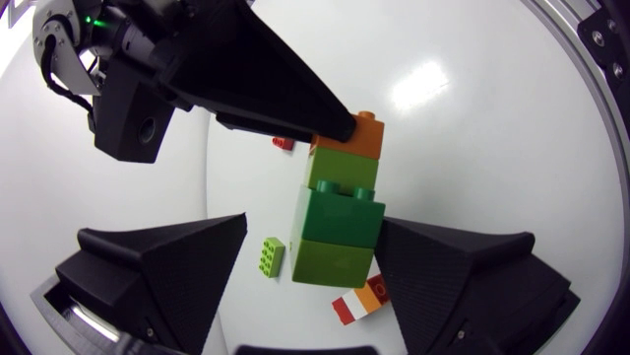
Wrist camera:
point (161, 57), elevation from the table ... 0.211 meters
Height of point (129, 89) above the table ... 0.227 meters
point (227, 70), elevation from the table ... 0.183 meters
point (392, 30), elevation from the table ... 0.000 meters
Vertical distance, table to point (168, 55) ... 0.209 meters
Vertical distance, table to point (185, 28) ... 0.206 meters
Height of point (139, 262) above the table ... 0.208 meters
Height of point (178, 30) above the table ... 0.208 meters
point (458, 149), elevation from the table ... 0.000 meters
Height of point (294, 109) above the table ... 0.155 meters
